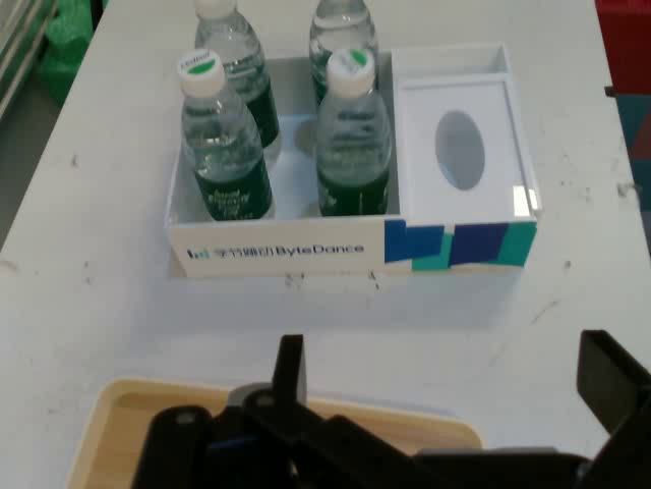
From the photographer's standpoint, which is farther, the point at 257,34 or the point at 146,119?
the point at 257,34

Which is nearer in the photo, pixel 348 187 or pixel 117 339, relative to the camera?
pixel 348 187

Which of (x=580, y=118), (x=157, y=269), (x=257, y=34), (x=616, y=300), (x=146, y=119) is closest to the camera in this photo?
(x=616, y=300)

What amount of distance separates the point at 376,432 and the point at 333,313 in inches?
4.24

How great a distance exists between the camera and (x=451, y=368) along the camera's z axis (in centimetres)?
48.9

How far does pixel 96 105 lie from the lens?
69.6cm

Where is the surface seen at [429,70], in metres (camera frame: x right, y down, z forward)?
(0.099, -0.165, 0.589)

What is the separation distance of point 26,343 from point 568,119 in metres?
0.550

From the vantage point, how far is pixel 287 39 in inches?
28.75

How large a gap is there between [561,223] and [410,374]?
0.199 meters

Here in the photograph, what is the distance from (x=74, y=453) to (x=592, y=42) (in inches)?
25.51

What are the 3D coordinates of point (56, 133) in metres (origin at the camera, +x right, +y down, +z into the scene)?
(-0.295, -0.120, 0.679)

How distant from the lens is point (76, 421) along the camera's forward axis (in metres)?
0.496

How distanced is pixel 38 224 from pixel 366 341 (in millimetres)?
347

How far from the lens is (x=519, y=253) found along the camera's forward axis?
0.511 metres

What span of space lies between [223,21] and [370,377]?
0.303 metres

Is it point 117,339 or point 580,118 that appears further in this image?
point 580,118

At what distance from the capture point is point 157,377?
1.671 feet

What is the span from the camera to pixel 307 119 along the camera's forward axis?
649mm

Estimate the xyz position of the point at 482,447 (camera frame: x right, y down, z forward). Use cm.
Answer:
(11.5, 14.9, 45.4)

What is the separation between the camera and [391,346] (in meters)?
0.504

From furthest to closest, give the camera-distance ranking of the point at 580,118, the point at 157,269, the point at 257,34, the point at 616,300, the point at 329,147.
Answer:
the point at 257,34 > the point at 580,118 > the point at 157,269 > the point at 616,300 > the point at 329,147

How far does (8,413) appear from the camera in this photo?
1.660ft
